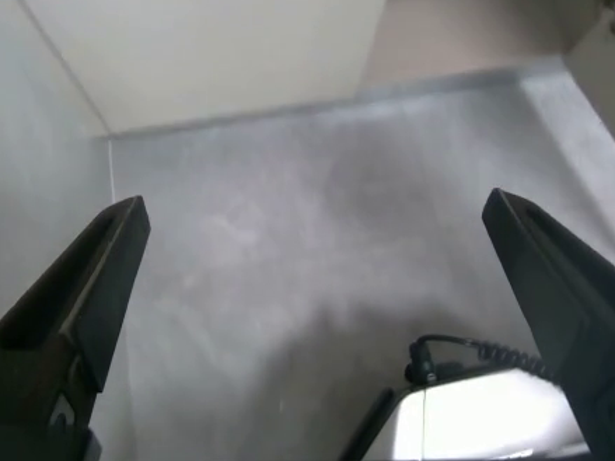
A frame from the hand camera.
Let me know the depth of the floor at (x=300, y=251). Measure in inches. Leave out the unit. 31.1
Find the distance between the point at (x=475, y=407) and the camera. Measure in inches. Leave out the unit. 19.9
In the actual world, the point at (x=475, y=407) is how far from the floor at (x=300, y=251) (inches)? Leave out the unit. 14.9
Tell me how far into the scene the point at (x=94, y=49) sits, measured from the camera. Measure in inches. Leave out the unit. 20.4
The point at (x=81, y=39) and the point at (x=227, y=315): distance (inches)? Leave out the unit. 17.8
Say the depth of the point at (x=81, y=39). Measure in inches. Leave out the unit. 19.6
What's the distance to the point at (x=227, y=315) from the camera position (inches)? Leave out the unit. 29.5
